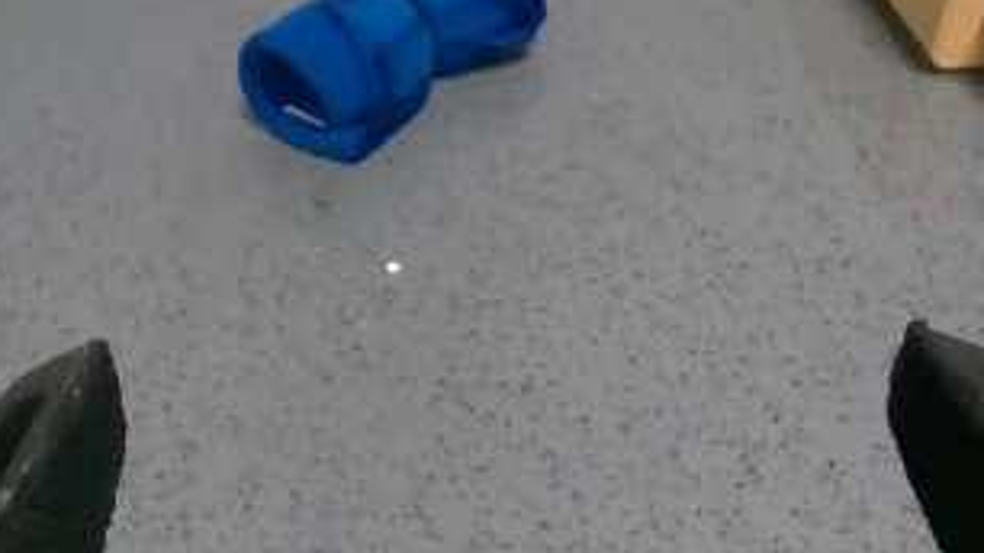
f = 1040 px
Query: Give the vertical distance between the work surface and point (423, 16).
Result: 38 millimetres.
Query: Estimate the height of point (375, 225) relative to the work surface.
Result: 0 millimetres.
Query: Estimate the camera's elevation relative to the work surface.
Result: 262 millimetres.
